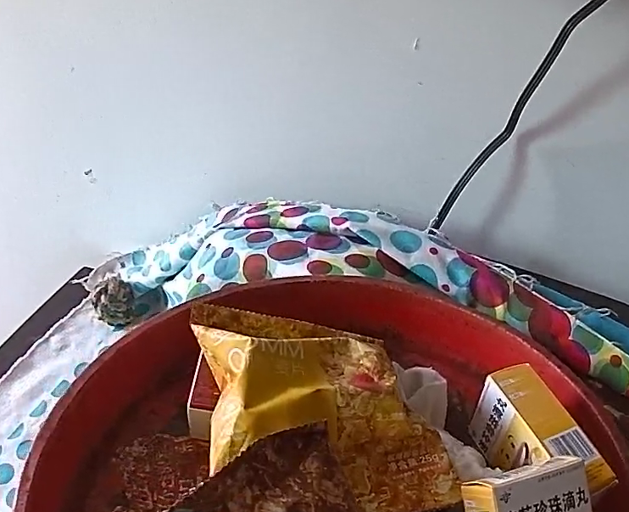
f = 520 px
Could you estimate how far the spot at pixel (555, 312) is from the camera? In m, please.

The spot at pixel (555, 312) sits about 0.355 m away.

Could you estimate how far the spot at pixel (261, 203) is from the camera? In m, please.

The spot at pixel (261, 203) sits about 0.487 m away.

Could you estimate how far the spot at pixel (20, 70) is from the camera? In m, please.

The spot at pixel (20, 70) sits about 0.559 m away.

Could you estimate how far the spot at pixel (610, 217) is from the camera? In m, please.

The spot at pixel (610, 217) sits about 0.401 m away.

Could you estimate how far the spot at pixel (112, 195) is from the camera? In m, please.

The spot at pixel (112, 195) sits about 0.612 m away.

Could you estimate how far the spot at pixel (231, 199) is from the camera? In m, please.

The spot at pixel (231, 199) sits about 0.549 m away.

